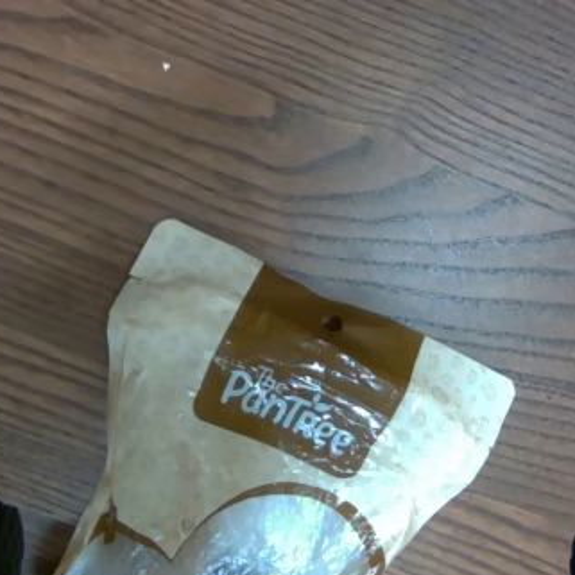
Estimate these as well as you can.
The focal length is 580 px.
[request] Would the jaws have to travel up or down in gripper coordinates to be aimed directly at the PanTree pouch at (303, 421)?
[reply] Down
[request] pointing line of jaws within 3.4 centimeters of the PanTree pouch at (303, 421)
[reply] Nope
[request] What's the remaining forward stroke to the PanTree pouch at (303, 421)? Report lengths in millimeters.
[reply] 108 millimeters
